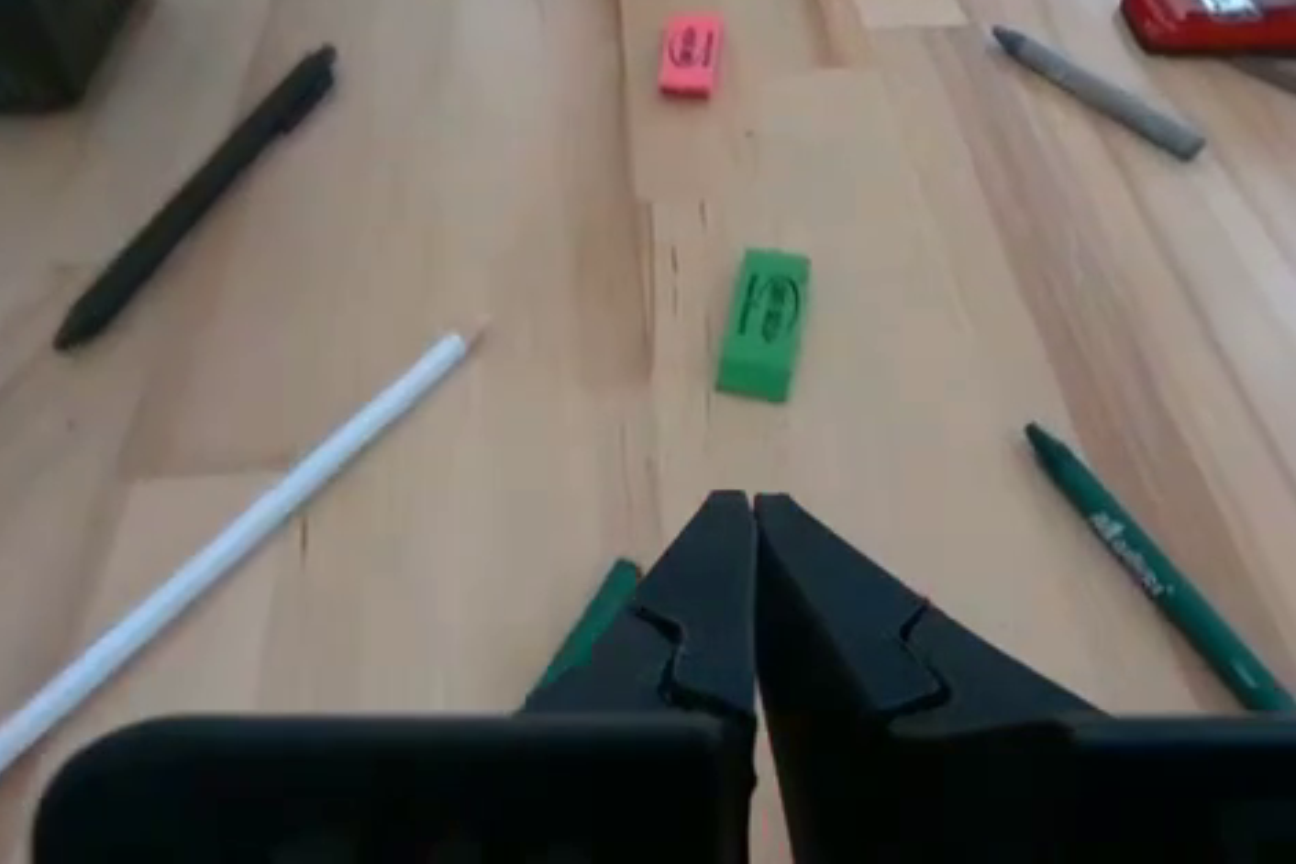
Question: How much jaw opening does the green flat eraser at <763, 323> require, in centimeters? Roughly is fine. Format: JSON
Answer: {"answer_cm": 2}

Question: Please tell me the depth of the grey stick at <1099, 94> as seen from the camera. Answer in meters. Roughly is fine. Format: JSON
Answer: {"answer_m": 0.31}

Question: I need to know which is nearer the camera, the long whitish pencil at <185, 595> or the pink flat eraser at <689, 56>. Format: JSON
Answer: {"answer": "long whitish pencil"}

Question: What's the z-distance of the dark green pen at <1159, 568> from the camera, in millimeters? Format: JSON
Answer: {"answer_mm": 206}

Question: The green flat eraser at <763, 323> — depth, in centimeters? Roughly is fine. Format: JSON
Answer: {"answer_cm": 25}

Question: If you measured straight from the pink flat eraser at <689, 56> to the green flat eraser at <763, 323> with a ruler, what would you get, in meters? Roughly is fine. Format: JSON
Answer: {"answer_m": 0.13}

